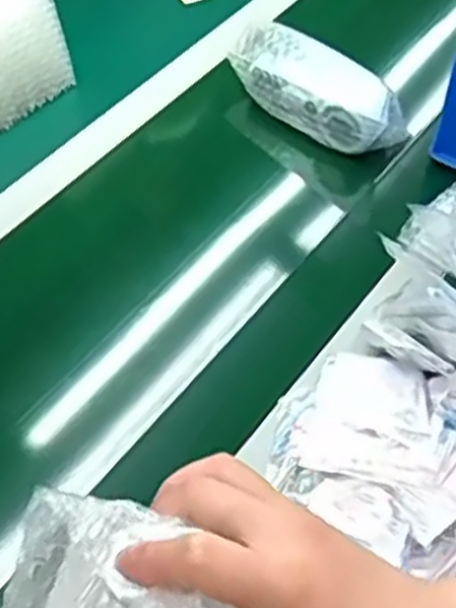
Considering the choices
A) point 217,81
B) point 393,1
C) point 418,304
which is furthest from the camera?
point 393,1

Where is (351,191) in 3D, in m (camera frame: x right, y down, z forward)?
(0.129, -0.118, 0.842)

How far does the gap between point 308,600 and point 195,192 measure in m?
0.975

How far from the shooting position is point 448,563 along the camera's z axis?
1.791ft

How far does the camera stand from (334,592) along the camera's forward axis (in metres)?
0.290

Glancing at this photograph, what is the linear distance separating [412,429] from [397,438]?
0.58 inches

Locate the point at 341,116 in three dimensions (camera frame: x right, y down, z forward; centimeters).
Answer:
(11.1, -18.3, 77.8)

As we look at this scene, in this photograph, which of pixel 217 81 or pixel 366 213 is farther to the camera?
pixel 217 81

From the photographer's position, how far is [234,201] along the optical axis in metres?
1.210

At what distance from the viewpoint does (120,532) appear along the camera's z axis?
1.002ft

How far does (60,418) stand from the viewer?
1.121 m

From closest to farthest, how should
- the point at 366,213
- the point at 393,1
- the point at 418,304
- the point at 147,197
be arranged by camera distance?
1. the point at 418,304
2. the point at 366,213
3. the point at 147,197
4. the point at 393,1

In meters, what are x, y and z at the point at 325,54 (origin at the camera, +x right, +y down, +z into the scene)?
(0.098, -0.252, 0.802)

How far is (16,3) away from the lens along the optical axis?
0.758m

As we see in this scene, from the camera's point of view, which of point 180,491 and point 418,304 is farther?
point 418,304

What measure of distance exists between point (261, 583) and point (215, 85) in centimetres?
90.9

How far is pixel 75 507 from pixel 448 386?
375 millimetres

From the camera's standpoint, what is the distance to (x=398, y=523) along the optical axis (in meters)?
0.546

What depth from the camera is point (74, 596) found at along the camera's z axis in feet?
1.061

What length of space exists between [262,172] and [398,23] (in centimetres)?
79.0

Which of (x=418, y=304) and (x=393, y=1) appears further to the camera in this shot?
(x=393, y=1)

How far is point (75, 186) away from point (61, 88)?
368 millimetres

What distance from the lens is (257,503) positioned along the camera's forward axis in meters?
0.315
